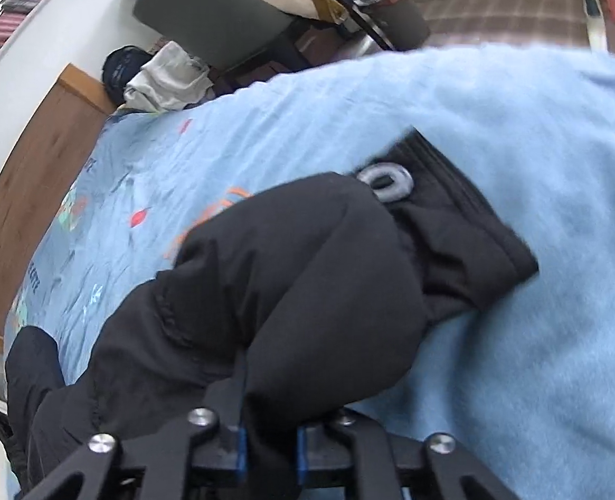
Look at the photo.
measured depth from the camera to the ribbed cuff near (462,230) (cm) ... 11.0
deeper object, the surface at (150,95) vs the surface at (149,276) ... surface at (150,95)
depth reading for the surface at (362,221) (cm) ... 9.9
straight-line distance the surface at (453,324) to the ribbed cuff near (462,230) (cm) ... 3.5
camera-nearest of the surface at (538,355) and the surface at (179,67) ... surface at (538,355)
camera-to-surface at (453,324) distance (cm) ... 11.2
